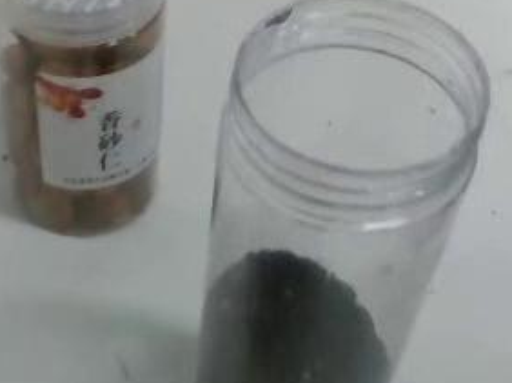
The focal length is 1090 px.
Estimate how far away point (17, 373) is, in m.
0.423
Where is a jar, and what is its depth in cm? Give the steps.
Position in the image: (354, 111)
Edges: (210, 228), (430, 277)
Size in pixels = √((430 − 210)² + (277 − 228)²) = 225 px
Real size ≈ 6.0 cm
Distance from the camera = focal length × real size ÷ size in pixels = 1090 × 6.0 ÷ 225 = 29.1 cm
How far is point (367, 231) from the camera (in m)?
0.266
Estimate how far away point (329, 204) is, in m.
0.260
